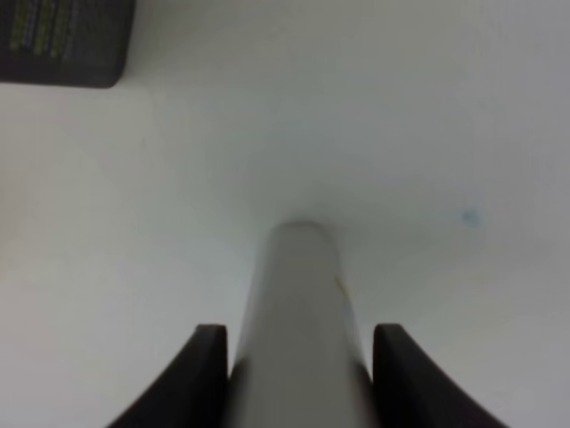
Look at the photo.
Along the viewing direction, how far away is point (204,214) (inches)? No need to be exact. Its depth is about 8 in.
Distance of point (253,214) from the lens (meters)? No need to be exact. 0.21 m or so.
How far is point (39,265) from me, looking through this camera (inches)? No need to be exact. About 9 in.
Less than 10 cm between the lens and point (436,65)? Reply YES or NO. NO
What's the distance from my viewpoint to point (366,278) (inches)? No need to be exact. Maybe 9 in.
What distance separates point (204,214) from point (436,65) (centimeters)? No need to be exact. Roughly 11 cm in a straight line.
